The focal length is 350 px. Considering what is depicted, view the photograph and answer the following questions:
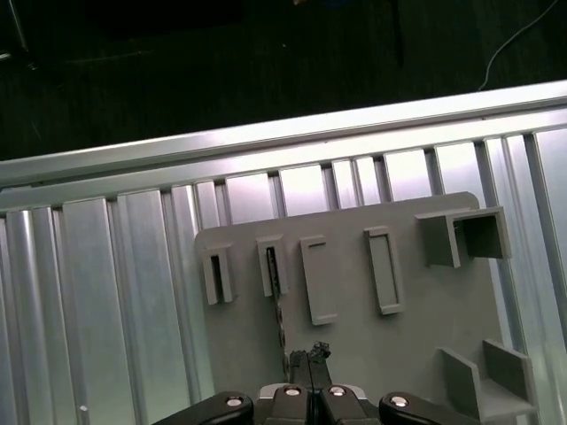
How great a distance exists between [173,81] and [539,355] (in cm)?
107.1

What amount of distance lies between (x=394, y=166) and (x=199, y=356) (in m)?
0.197

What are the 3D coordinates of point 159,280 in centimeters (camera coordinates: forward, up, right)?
(25.0, -4.5, -8.8)

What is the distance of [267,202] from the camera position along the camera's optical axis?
10.07 inches

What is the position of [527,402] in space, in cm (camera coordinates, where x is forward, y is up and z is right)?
(21.2, -11.3, 15.0)

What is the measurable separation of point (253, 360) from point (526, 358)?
0.568ft

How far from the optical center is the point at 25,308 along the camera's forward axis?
245mm

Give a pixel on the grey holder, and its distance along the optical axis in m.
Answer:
[399, 355], 0.246 m

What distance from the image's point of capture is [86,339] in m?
0.246

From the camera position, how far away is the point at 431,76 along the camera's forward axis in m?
1.087

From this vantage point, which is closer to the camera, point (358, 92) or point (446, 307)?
point (446, 307)

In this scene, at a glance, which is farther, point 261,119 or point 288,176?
point 261,119

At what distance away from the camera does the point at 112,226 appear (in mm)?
252

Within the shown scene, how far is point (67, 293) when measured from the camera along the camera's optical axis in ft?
0.810

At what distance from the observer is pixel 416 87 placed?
3.546ft

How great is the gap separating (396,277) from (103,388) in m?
0.219

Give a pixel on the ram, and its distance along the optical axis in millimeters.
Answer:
(275, 272), 226 millimeters

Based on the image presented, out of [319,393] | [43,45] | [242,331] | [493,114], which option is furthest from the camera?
[43,45]

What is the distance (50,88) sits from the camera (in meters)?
1.034

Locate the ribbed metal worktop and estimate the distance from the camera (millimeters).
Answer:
[116, 293], 248 millimeters
